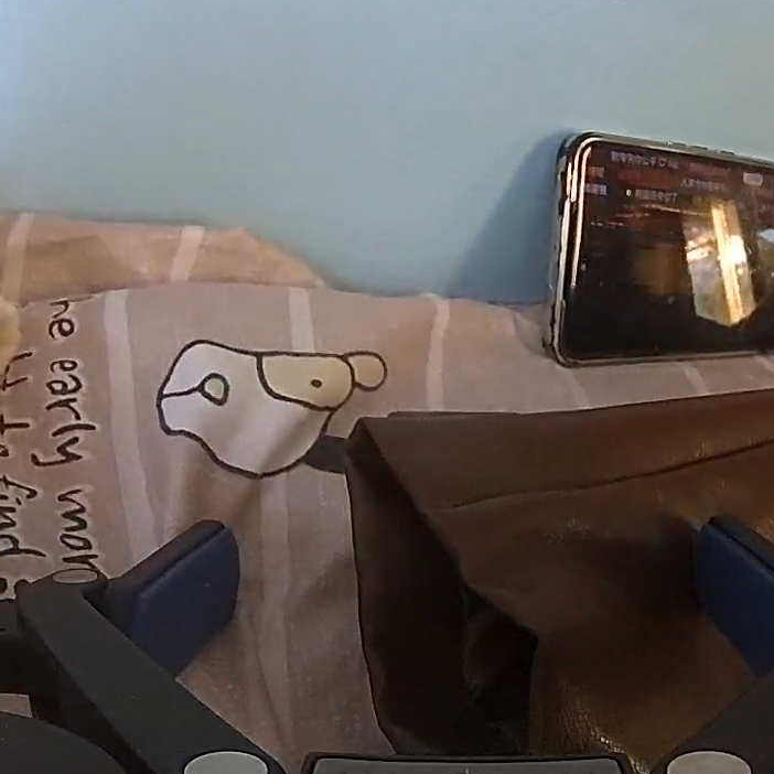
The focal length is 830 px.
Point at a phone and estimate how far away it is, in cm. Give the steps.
Location: (706, 250)
Endpoints: (701, 357), (710, 152)
Size in the image = √((710 − 701)² + (357 − 152)²) = 205 px
True size ≈ 7.3 cm
Depth = focal length × true size ÷ size in the image = 830 × 7.3 ÷ 205 = 29.6 cm
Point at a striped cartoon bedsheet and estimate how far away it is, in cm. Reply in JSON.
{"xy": [270, 541], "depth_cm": 15.4}
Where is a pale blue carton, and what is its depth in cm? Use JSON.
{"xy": [357, 14], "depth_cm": 20.3}
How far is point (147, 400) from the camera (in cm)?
16.5
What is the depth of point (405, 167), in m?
0.235
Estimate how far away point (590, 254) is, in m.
0.257
